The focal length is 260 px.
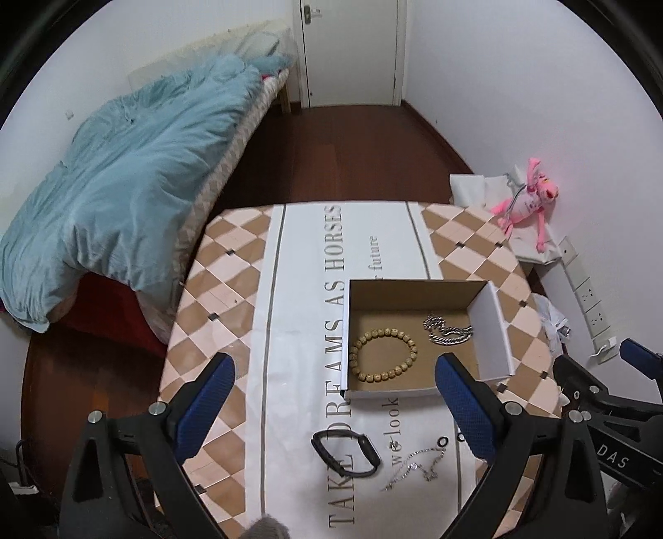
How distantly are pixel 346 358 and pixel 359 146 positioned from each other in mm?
1550

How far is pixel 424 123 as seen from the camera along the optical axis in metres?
1.59

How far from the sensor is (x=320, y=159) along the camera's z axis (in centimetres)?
136.5

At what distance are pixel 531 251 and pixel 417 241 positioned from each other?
2.100 feet

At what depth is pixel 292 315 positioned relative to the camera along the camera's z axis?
0.33 m

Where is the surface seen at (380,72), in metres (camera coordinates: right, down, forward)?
(0.413, -1.858, 1.650)

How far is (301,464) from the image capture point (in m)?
0.23

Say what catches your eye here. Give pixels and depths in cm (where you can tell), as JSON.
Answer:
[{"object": "thick silver chain", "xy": [448, 330]}, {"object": "wooden bead bracelet", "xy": [383, 355]}, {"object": "open cardboard box", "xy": [491, 328], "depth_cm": 25.5}, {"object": "blue duvet", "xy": [104, 199]}, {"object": "thin silver necklace", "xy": [414, 467]}, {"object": "black band", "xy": [346, 452]}]

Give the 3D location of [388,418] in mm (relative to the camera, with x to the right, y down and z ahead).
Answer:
(63, 155, 254)

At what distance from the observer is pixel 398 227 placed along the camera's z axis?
1.360ft

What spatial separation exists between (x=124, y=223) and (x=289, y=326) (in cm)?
31.8

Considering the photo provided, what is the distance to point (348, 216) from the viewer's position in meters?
0.43

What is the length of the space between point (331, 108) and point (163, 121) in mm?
1791

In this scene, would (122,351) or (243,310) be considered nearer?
(243,310)

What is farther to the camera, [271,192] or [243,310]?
[271,192]

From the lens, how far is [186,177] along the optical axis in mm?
427

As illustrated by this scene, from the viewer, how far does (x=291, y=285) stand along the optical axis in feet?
1.17
